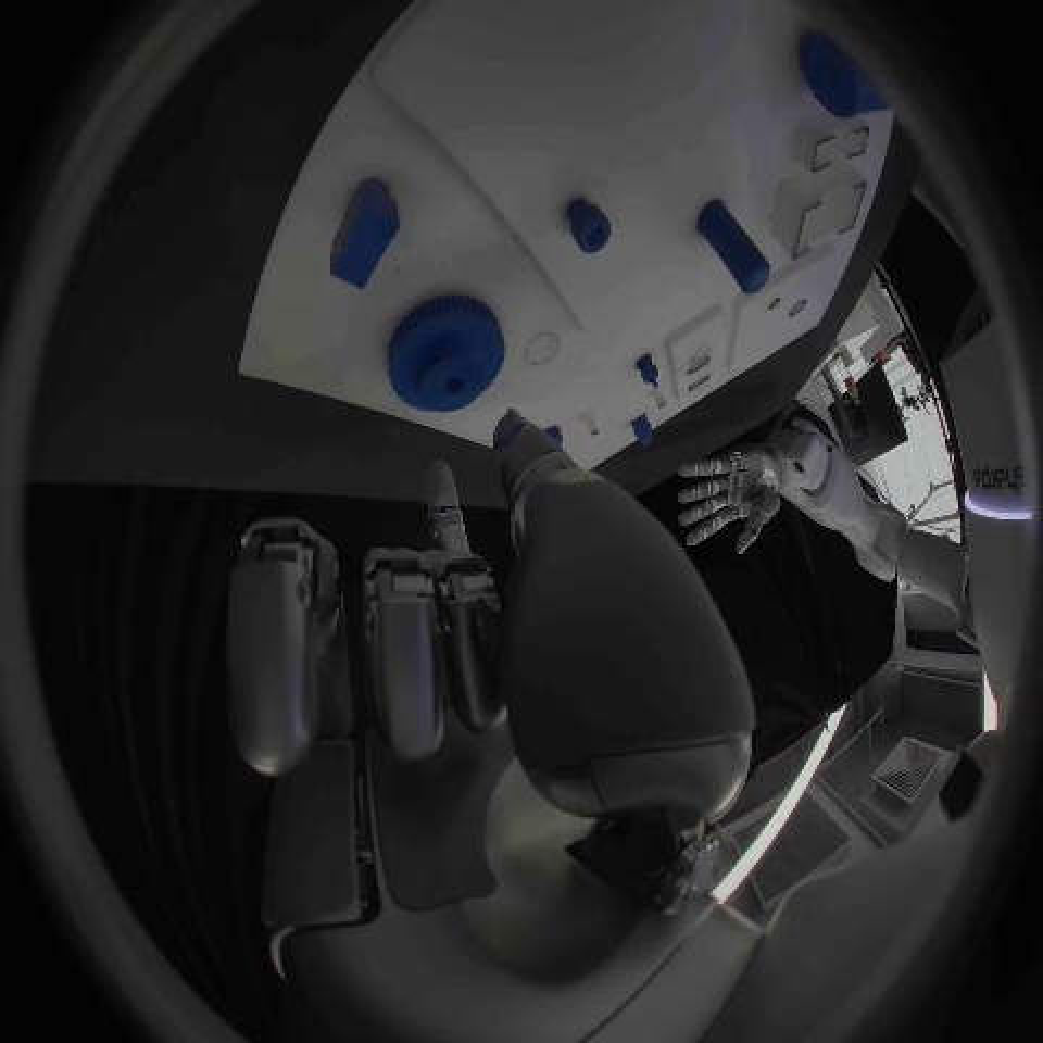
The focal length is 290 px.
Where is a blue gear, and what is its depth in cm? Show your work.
Location: (446, 355)
Edges: (445, 294), (445, 411)
Span in the image = 411 - 294 = 117 px
Actual span: about 5.1 cm
Depth = focal length * actual span / span in the image = 290 * 5.1 / 117 = 12.6 cm
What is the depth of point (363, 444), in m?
0.185
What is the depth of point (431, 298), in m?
0.113
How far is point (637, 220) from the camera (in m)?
0.091
